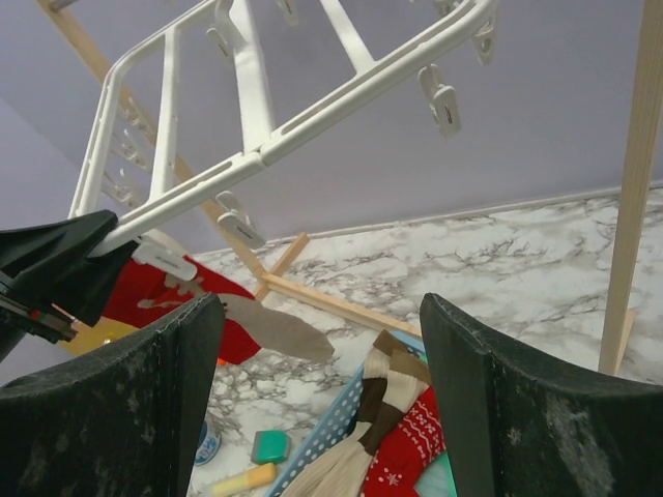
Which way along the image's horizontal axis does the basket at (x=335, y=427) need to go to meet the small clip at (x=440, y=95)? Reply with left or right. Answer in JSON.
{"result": "right"}
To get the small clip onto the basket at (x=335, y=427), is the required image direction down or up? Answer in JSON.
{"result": "down"}
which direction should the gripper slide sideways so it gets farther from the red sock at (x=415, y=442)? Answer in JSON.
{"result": "left"}
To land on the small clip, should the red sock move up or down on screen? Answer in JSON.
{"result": "up"}
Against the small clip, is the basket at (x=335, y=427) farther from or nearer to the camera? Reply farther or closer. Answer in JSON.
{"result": "farther"}
